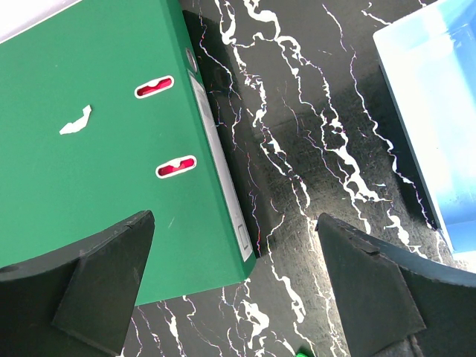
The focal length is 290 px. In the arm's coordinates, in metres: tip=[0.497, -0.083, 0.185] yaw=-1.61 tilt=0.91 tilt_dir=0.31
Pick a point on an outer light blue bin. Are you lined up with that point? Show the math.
Outer light blue bin: pixel (427, 48)
Going straight down, the gripper lands at: (302, 195)
Gap right in the image ≈ 0.108 m
Gap up in the image ≈ 0.132 m
Image right, in the arm's axes = (cos(yaw), sin(yaw)) = (cos(-1.61), sin(-1.61)) = (-0.039, -0.999)
Image up, in the arm's axes = (-sin(yaw), cos(yaw)) = (0.999, -0.039)
Move = gap right × image right + gap up × image up = 0.108 × (-0.039, -0.999) + 0.132 × (0.999, -0.039) = (0.128, -0.113) m
New position = tip + move = (0.497, -0.083) + (0.128, -0.113) = (0.625, -0.196) m
Length of the move = √(0.128² + (-0.113)²) = 0.171 m
Lined up (within 0.02 m)? 0.171 ≥ 0.02, so no
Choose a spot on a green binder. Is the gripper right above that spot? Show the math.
Green binder: pixel (109, 137)
Going straight down, the gripper lands at: (302, 195)
Gap right in the image ≈ -0.171 m
Gap up in the image ≈ 0.056 m
Image right, in the arm's axes = (cos(yaw), sin(yaw)) = (cos(-1.61), sin(-1.61)) = (-0.039, -0.999)
Image up, in the arm's axes = (-sin(yaw), cos(yaw)) = (0.999, -0.039)
Move = gap right × image right + gap up × image up = -0.171 × (-0.039, -0.999) + 0.056 × (0.999, -0.039) = (0.063, 0.169) m
New position = tip + move = (0.497, -0.083) + (0.063, 0.169) = (0.560, 0.086) m
Length of the move = √(0.063² + 0.169²) = 0.180 m
Lined up (within 0.02 m)? 0.180 ≥ 0.02, so no
